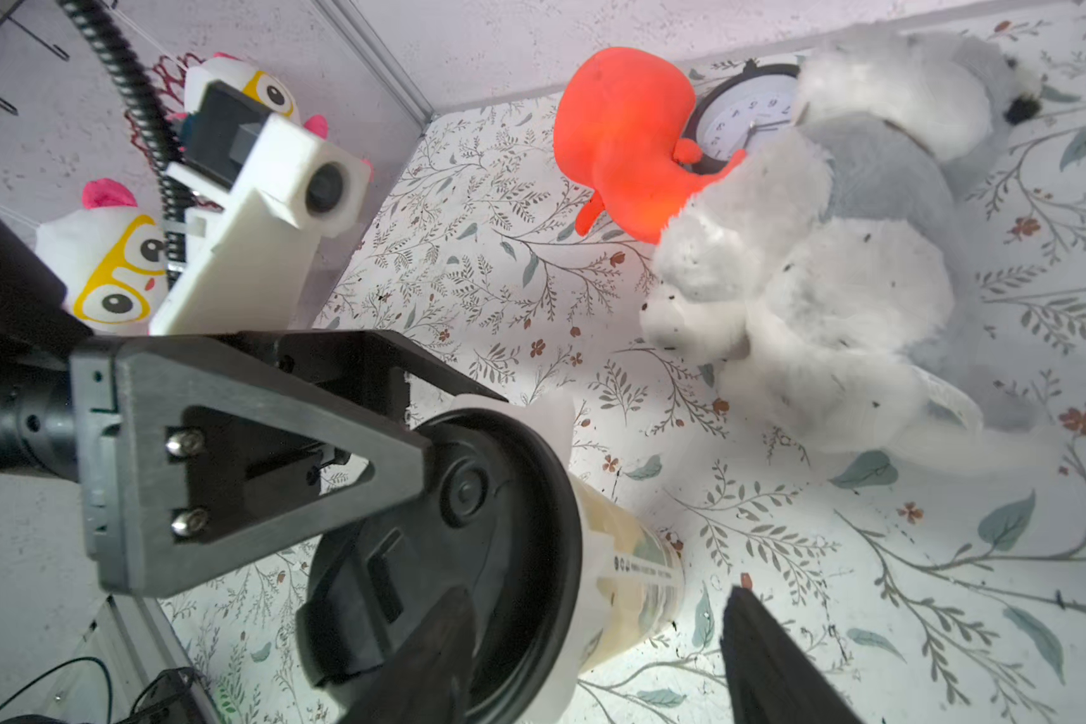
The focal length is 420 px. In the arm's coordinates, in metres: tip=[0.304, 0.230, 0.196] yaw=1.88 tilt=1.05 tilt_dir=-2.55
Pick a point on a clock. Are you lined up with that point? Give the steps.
Clock: at (740, 114)
Spot straight below the gripper: (745, 627)
Error right in the picture ~ 0.059 m
Error up in the picture ~ 0.351 m
Picture right, in the arm's axes = (cos(yaw), sin(yaw)) = (cos(1.88), sin(1.88)) = (-0.304, 0.953)
Picture up, in the arm's axes = (-sin(yaw), cos(yaw)) = (-0.953, -0.304)
Move = error right * picture right + error up * picture up = 0.059 * (-0.304, 0.953) + 0.351 * (-0.953, -0.304) = (-0.352, -0.050) m
New position = tip + move = (0.304, 0.230) + (-0.352, -0.050) = (-0.048, 0.180) m
Length of the move = sqrt((-0.352)**2 + (-0.050)**2) = 0.356 m
Lined up (within 0.02 m)? 0.356 >= 0.02, so no
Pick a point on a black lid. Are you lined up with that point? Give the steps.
Black lid: at (486, 533)
Spot straight below the gripper: (745, 627)
Error right in the picture ~ -0.034 m
Error up in the picture ~ 0.019 m
Picture right, in the arm's axes = (cos(yaw), sin(yaw)) = (cos(1.88), sin(1.88)) = (-0.304, 0.953)
Picture up, in the arm's axes = (-sin(yaw), cos(yaw)) = (-0.953, -0.304)
Move = error right * picture right + error up * picture up = -0.034 * (-0.304, 0.953) + 0.019 * (-0.953, -0.304) = (-0.008, -0.038) m
New position = tip + move = (0.304, 0.230) + (-0.008, -0.038) = (0.296, 0.192) m
Length of the move = sqrt((-0.008)**2 + (-0.038)**2) = 0.039 m
Lined up (within 0.02 m)? 0.039 >= 0.02, so no
